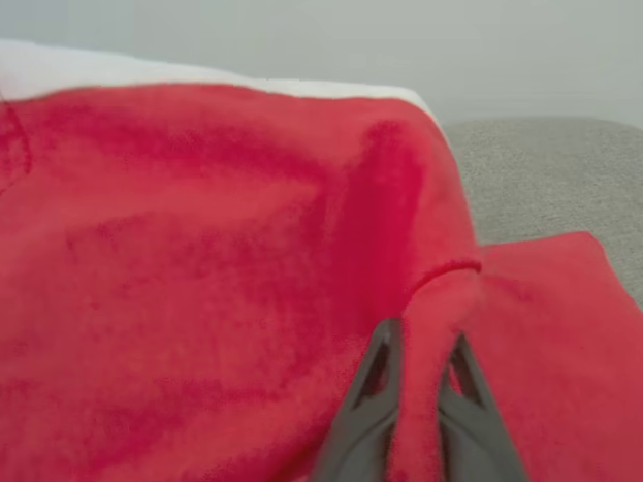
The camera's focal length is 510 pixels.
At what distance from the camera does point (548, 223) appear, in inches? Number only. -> 8.1
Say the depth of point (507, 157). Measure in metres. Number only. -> 0.238
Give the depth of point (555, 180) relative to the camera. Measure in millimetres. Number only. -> 225
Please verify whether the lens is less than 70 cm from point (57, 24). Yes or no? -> Yes
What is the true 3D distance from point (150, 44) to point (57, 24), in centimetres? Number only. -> 4.8
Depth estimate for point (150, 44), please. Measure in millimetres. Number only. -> 329
